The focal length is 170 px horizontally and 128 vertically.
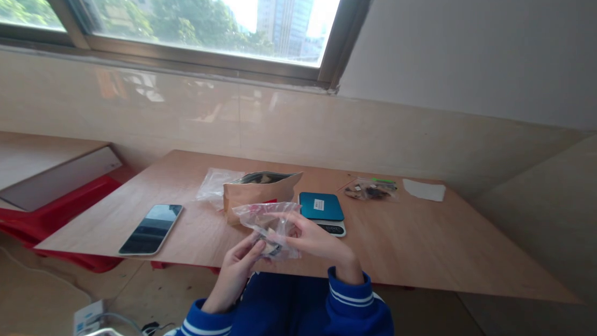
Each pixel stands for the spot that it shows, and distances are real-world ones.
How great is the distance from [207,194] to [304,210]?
0.939 ft

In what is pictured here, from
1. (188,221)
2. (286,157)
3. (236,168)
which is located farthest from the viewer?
(286,157)

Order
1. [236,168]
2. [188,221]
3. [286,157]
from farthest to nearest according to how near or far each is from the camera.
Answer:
[286,157] → [236,168] → [188,221]

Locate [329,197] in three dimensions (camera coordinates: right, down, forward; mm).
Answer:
(102, 134, 574)

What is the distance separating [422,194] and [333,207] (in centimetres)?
40.0

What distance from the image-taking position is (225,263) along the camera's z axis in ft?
0.821

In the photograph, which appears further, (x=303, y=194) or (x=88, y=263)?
(x=88, y=263)

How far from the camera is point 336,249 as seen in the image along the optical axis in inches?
9.71

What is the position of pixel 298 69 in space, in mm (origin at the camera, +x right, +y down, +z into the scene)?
(-2, -381, 515)

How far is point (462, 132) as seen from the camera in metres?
0.646

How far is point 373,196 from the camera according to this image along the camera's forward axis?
2.059ft

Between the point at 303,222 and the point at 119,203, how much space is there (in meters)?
0.529

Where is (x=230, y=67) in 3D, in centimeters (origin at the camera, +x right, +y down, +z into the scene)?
(-20.2, -39.1, 50.1)

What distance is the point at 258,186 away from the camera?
0.323 metres

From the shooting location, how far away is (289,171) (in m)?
0.734

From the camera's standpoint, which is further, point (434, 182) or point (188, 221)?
point (434, 182)

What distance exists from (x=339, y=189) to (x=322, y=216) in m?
0.192

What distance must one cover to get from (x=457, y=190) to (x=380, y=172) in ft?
1.188

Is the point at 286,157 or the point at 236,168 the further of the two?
the point at 286,157

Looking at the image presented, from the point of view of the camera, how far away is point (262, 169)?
68.8 centimetres

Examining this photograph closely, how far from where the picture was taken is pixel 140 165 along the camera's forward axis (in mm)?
771

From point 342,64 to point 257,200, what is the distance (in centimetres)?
53.9

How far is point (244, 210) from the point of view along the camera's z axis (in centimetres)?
27.2
